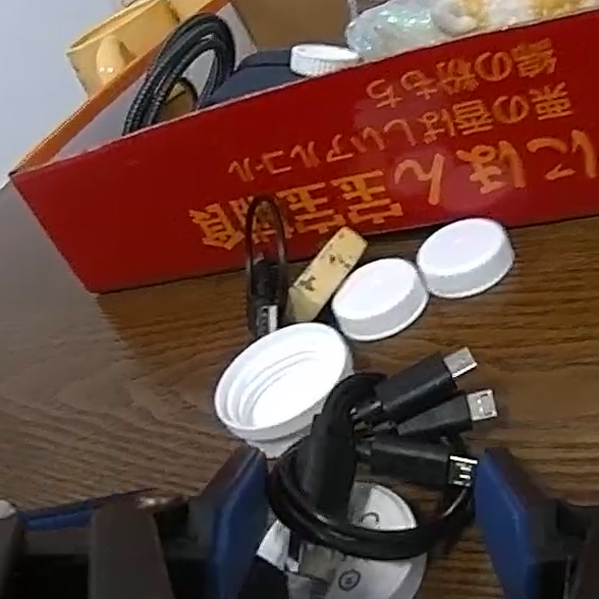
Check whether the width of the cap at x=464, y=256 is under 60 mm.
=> Yep.
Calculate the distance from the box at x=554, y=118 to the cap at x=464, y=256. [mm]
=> 51
